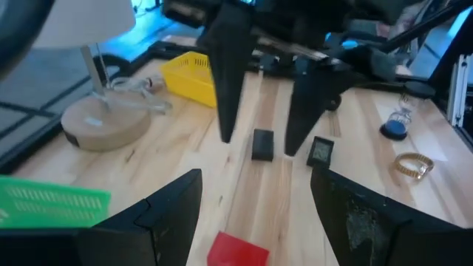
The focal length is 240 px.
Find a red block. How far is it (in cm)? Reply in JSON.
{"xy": [232, 252], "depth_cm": 26.1}
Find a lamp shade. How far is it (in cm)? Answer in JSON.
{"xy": [86, 21], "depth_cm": 27.8}
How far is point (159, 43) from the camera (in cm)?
71.0
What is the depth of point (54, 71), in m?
2.430
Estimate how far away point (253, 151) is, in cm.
38.6
